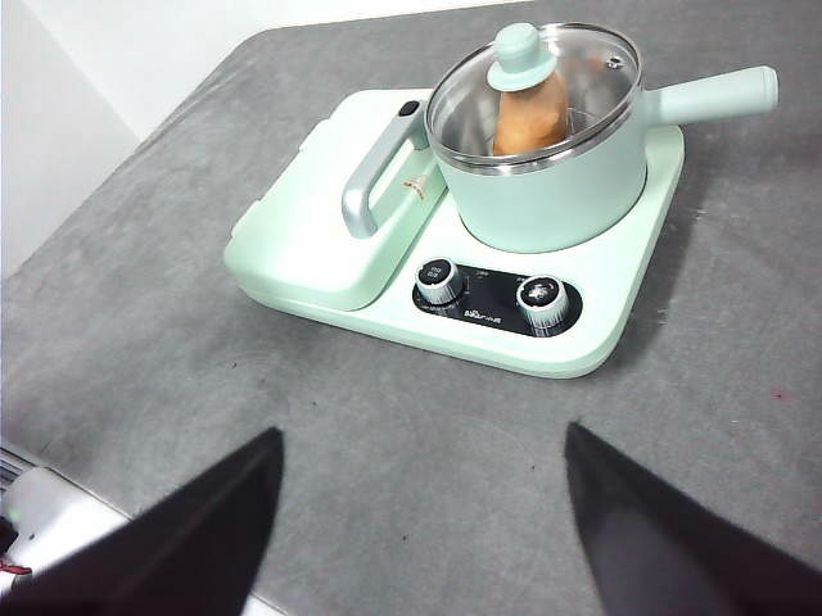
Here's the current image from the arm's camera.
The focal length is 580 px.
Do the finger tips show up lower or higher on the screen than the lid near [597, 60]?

In the picture, the finger tips appear lower than the lid near [597, 60].

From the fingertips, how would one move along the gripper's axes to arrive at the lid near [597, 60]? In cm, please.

12.5 cm to the right, 8.5 cm up and 34.3 cm forward in the gripper frame.

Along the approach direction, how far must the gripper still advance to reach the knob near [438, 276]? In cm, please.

31.1 cm forward.

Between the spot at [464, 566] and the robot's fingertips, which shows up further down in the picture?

The spot at [464, 566] is further down in the picture.

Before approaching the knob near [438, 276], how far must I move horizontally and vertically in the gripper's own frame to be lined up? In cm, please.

The alignment correction needed for the knob near [438, 276] in the tool frame is 1.3 cm to the right and 6.5 cm down.

